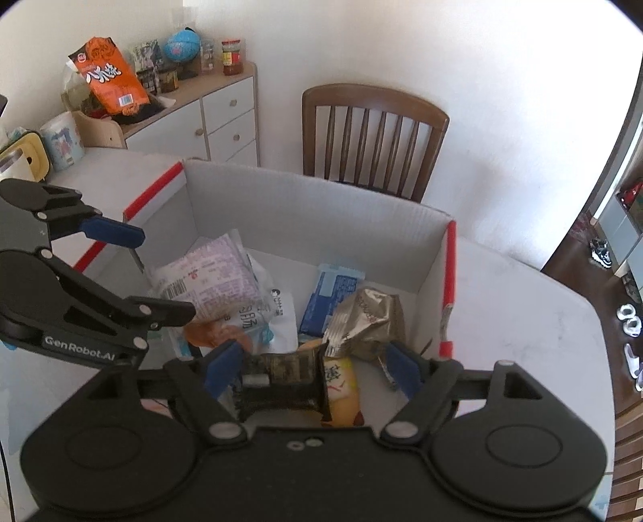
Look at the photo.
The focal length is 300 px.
Query: I need to know which is nearer the camera, the point at (x=123, y=85) or the point at (x=261, y=98).
A) the point at (x=261, y=98)
B) the point at (x=123, y=85)
Result: B) the point at (x=123, y=85)
Query: In three-dimensional space, how far apart are the point at (x=261, y=98) and the point at (x=184, y=151)?
A) 14.1 cm
B) 24.4 cm
C) 42.4 cm
Result: C) 42.4 cm
Query: Depth reading at the point at (x=316, y=487)?
A) 4.1 cm
B) 8.0 cm
C) 2.1 cm
D) 15.6 cm
Result: A) 4.1 cm
Query: What's farther from the viewpoint: the point at (x=465, y=227) or the point at (x=184, y=151)?
A) the point at (x=184, y=151)
B) the point at (x=465, y=227)
Result: B) the point at (x=465, y=227)
Query: closer to camera: the point at (x=402, y=222) or the point at (x=157, y=125)?
A) the point at (x=157, y=125)
B) the point at (x=402, y=222)
Result: B) the point at (x=402, y=222)
Query: What's the straight distance from the point at (x=465, y=227) over to the point at (x=123, y=85)?
A) 119.8 cm
B) 38.8 cm
C) 68.2 cm
Result: A) 119.8 cm
Query: how far the point at (x=157, y=125) from the point at (x=402, y=222)
A) 67.9 cm
B) 147.4 cm
C) 693.5 cm
D) 319.7 cm
Result: A) 67.9 cm
